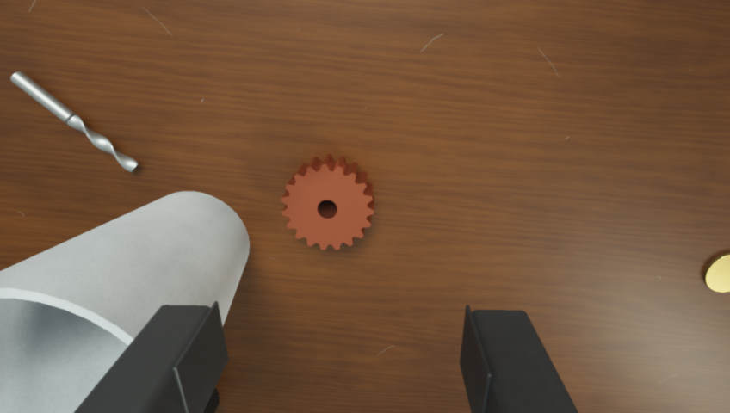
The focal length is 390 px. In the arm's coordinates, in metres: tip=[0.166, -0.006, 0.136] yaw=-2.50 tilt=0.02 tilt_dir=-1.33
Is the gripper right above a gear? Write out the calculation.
Gear: pixel (325, 214)
Where the gripper would land: (357, 207)
Offset right in the picture ≈ -0.016 m
Offset up in the picture ≈ -0.006 m
Picture right, in the arm's axes = (cos(yaw), sin(yaw)) = (cos(-2.50), sin(-2.50)) = (-0.801, -0.598)
Picture up, in the arm's axes = (-sin(yaw), cos(yaw)) = (0.598, -0.801)
Move = offset right · picture right + offset up · picture up = -0.016 · (-0.801, -0.598) + (-0.006) · (0.598, -0.801) = (0.009, 0.014) m
New position = tip + move = (0.166, -0.006) + (0.009, 0.014) = (0.175, 0.008) m
Length of the move = √(0.009² + 0.014²) = 0.017 m
Lined up (within 0.02 m)? 0.017 < 0.02, so yes
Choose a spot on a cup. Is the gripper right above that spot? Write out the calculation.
Cup: pixel (110, 293)
Where the gripper would land: (357, 207)
Offset right in the picture ≈ -0.064 m
Offset up in the picture ≈ 0.006 m (measured in the arm's xy plane; from this camera angle, the point appears below the landing spot)
Picture right, in the arm's axes = (cos(yaw), sin(yaw)) = (cos(-2.50), sin(-2.50)) = (-0.801, -0.598)
Picture up, in the arm's axes = (-sin(yaw), cos(yaw)) = (0.598, -0.801)
Move = offset right · picture right + offset up · picture up = -0.064 · (-0.801, -0.598) + 0.006 · (0.598, -0.801) = (0.055, 0.033) m
New position = tip + move = (0.166, -0.006) + (0.055, 0.033) = (0.221, 0.027) m
Length of the move = √(0.055² + 0.033²) = 0.064 m
Lined up (within 0.02 m)? 0.064 ≥ 0.02, so no
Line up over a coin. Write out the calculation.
Coin: pixel (718, 274)
Where the gripper would land: (357, 207)
Offset right in the picture ≈ 0.184 m
Offset up in the picture ≈ -0.043 m
Picture right, in the arm's axes = (cos(yaw), sin(yaw)) = (cos(-2.50), sin(-2.50)) = (-0.801, -0.598)
Picture up, in the arm's axes = (-sin(yaw), cos(yaw)) = (0.598, -0.801)
Move = offset right · picture right + offset up · picture up = 0.184 · (-0.801, -0.598) + (-0.043) · (0.598, -0.801) = (-0.173, -0.076) m
New position = tip + move = (0.166, -0.006) + (-0.173, -0.076) = (-0.007, -0.082) m
Length of the move = √((-0.173)² + (-0.076)²) = 0.189 m
Lined up to begin with (within 0.02 m)? 0.189 ≥ 0.02, so no
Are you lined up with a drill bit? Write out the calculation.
Drill bit: pixel (70, 118)
Where the gripper would land: (357, 207)
Offset right in the picture ≈ -0.132 m
Offset up in the picture ≈ 0.039 m
Picture right, in the arm's axes = (cos(yaw), sin(yaw)) = (cos(-2.50), sin(-2.50)) = (-0.801, -0.598)
Picture up, in the arm's axes = (-sin(yaw), cos(yaw)) = (0.598, -0.801)
Move = offset right · picture right + offset up · picture up = -0.132 · (-0.801, -0.598) + 0.039 · (0.598, -0.801) = (0.129, 0.048) m
New position = tip + move = (0.166, -0.006) + (0.129, 0.048) = (0.295, 0.042) m
Length of the move = √(0.129² + 0.048²) = 0.138 m
Lined up (within 0.02 m)? 0.138 ≥ 0.02, so no
